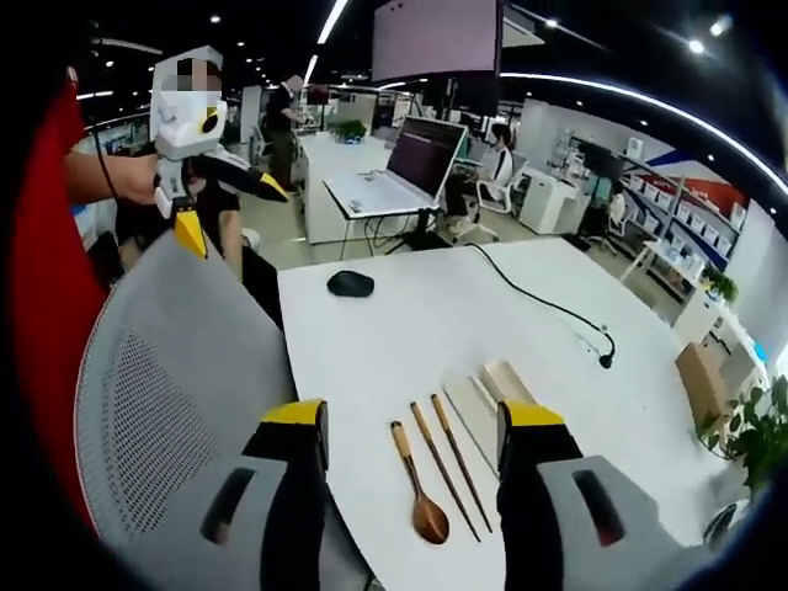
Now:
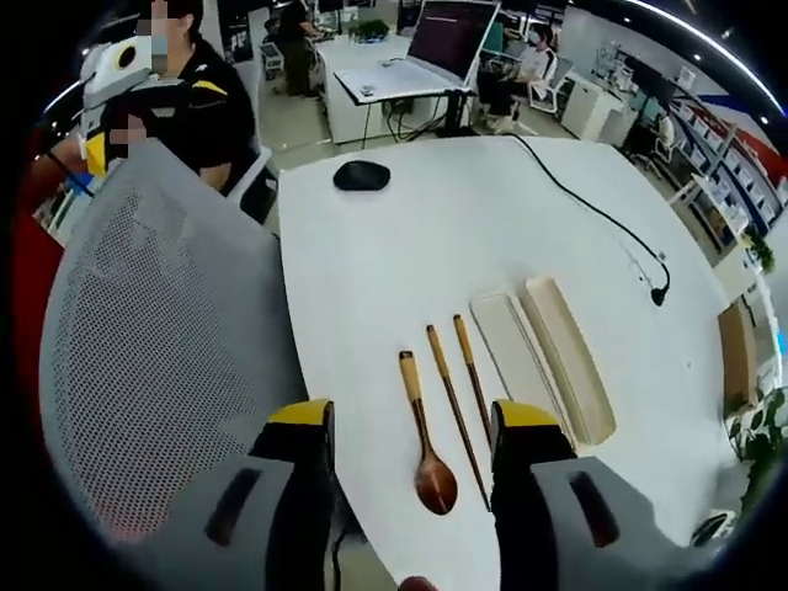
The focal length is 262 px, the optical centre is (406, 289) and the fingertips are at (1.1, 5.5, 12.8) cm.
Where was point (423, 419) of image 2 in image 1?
[414, 470]
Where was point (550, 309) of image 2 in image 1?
[507, 385]
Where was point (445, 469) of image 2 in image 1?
[436, 508]
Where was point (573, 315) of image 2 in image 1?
[526, 387]
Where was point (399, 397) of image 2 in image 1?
[392, 457]
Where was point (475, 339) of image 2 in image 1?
[450, 411]
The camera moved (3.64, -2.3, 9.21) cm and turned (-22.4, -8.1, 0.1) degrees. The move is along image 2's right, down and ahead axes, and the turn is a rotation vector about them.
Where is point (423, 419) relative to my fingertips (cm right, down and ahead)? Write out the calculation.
In image 1: (414, 470)
Lens distortion: too large to triangulate
Estimated depth ≈ 24.4 cm
Right of the camera ≈ 1.7 cm
Down from the camera ≈ 13.4 cm
Offset = (right, down, depth) − fingertips = (1.7, 13.4, 24.4) − (1.1, 5.5, 12.8) = (0.6, 7.9, 11.6) cm
Is that point where the fingertips would close? no
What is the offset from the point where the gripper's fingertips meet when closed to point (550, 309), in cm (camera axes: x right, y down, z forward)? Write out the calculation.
In image 1: (507, 385)
Lens distortion: too large to triangulate
Estimated depth ≈ 29.9 cm
Right of the camera ≈ 18.5 cm
Down from the camera ≈ 2.6 cm
Offset = (right, down, depth) − fingertips = (18.5, 2.6, 29.9) − (1.1, 5.5, 12.8) = (17.4, -2.9, 17.1) cm
Is that point where the fingertips would close? no
